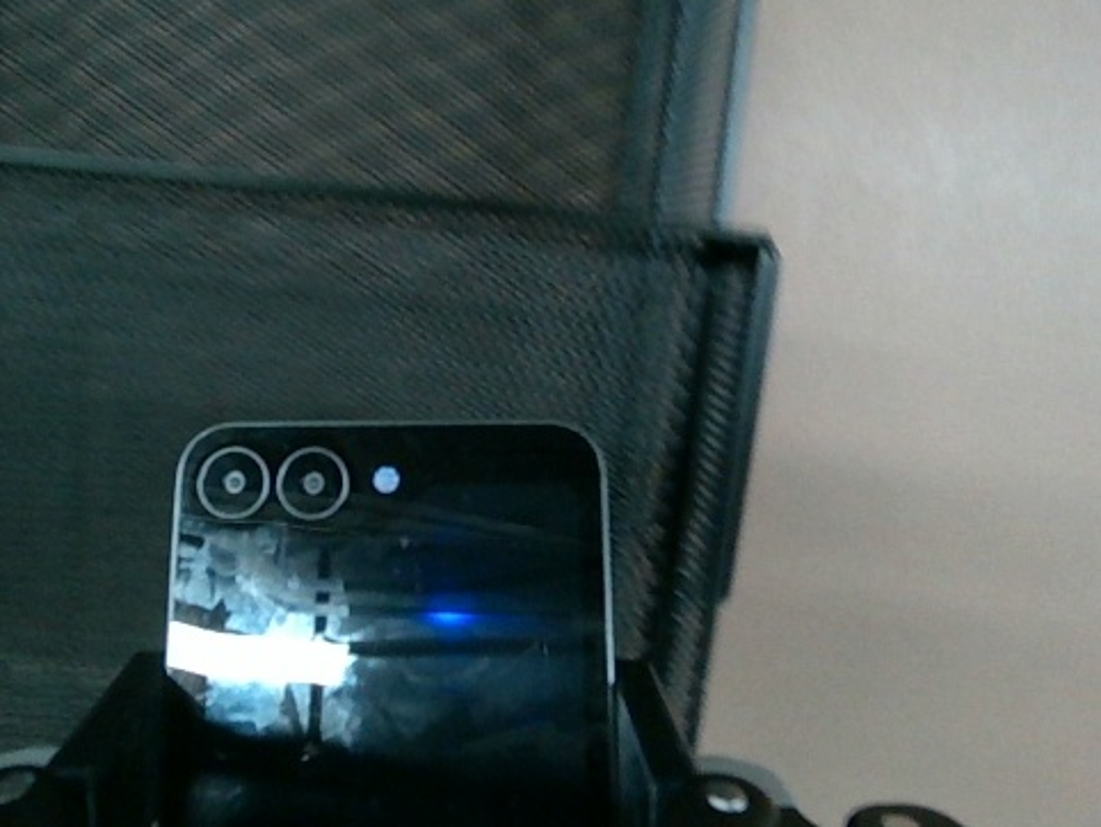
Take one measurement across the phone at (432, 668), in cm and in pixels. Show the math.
Actual size ≈ 7.5 cm
Opposite edges: (170, 668), (613, 668)
Size in the image = 613 − 170 = 443 px
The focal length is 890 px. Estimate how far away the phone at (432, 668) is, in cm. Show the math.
Distance from the camera = focal length × actual size ÷ size in the image = 890 × 7.5 ÷ 443 = 15.1 cm
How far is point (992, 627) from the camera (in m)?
0.361
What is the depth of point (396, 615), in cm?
15.7
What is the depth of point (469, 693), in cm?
15.4
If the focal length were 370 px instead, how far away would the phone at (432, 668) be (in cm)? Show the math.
Distance from the camera = focal length × actual size ÷ size in the image = 370 × 7.5 ÷ 443 = 6.3 cm
